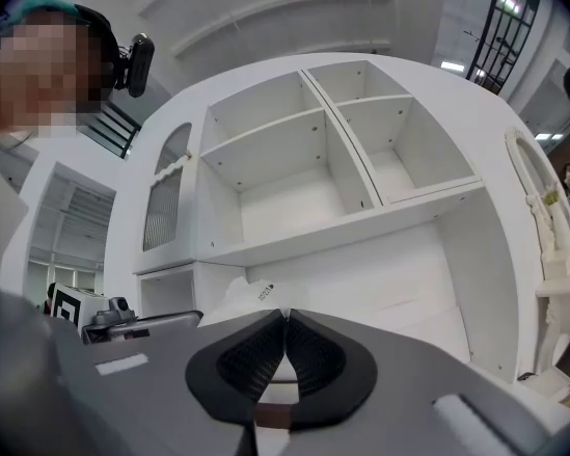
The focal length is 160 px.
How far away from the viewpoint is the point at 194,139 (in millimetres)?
447

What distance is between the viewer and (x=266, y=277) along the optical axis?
516 mm

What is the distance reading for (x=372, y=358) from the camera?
4.3cm

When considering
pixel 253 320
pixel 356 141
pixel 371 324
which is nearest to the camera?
pixel 253 320

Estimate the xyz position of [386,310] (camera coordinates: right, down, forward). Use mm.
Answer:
(307, 250, 395)

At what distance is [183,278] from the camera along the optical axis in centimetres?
38.5

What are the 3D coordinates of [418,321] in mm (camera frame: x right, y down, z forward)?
(415, 292, 355)

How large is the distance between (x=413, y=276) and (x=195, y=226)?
638 millimetres

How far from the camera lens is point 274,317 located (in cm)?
9.2

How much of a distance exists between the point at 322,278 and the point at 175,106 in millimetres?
2200

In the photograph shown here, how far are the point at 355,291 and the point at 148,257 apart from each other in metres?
0.615

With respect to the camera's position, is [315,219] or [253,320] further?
[315,219]

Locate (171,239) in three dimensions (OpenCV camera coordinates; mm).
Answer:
(-291, 30, 355)

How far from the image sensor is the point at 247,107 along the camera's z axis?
1.866 feet

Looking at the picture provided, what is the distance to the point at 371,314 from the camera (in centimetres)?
40.4

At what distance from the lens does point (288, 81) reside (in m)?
0.490

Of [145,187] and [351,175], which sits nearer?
[351,175]

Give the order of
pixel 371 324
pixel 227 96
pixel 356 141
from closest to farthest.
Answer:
1. pixel 356 141
2. pixel 371 324
3. pixel 227 96

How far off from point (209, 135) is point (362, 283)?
2.374ft

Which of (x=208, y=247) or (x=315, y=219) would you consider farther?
(x=315, y=219)

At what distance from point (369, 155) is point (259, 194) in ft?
1.532

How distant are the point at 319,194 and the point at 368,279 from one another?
32.9 centimetres

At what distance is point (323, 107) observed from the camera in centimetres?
35.8
